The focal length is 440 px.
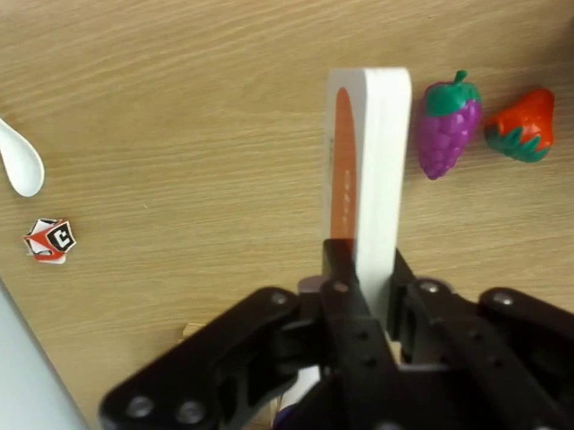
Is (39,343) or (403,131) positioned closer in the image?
(403,131)

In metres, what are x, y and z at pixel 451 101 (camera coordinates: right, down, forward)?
(0.111, -0.077, 0.298)

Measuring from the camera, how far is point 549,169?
35.0 cm

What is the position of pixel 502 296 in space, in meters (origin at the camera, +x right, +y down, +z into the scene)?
(0.059, 0.023, 0.121)

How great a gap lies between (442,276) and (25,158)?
1.379 feet

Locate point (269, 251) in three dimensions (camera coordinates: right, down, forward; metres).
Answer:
(-0.017, 0.037, 0.436)

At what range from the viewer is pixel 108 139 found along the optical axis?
40.8cm

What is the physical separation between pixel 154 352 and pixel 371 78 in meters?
0.495

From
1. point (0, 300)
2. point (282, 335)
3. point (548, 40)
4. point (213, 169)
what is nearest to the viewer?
point (282, 335)

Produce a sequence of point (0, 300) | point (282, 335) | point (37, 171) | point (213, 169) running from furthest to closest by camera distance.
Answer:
point (0, 300) → point (37, 171) → point (213, 169) → point (282, 335)

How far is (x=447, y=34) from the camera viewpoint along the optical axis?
0.318 m

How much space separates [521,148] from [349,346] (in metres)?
0.268

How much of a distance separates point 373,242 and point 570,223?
304 millimetres

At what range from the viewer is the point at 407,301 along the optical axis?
0.130 metres

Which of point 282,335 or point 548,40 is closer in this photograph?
point 282,335

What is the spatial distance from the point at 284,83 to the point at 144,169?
0.525ft

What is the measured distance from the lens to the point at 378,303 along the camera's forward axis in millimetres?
148

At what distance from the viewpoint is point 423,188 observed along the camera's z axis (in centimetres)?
37.6

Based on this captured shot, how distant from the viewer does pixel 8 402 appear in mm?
549

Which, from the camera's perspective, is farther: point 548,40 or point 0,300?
point 0,300

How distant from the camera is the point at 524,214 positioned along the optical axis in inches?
14.63

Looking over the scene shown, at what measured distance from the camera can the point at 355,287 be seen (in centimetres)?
12.8

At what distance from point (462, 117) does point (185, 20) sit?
8.75 inches
